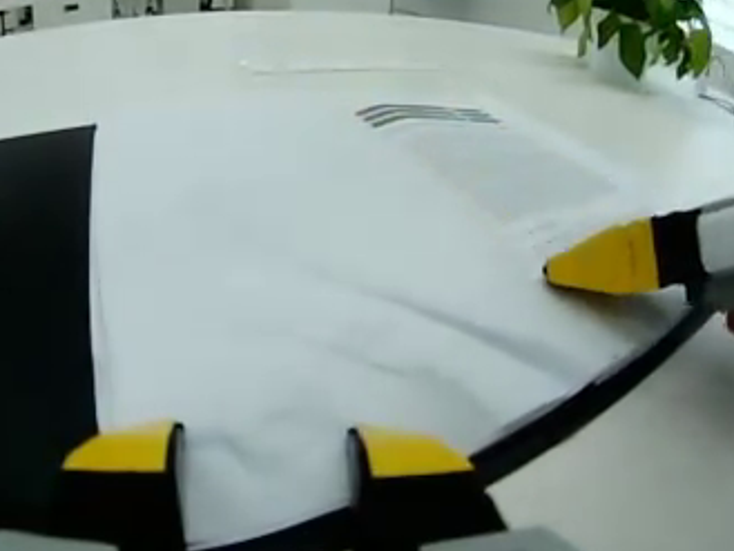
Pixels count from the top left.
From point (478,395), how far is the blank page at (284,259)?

9.4 cm

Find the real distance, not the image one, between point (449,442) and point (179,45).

61.6 cm

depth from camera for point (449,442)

12.9 cm

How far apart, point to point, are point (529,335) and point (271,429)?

9.7 cm

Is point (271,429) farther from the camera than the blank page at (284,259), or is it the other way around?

the blank page at (284,259)

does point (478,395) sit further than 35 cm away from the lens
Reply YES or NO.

NO

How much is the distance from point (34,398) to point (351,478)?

9.9 cm

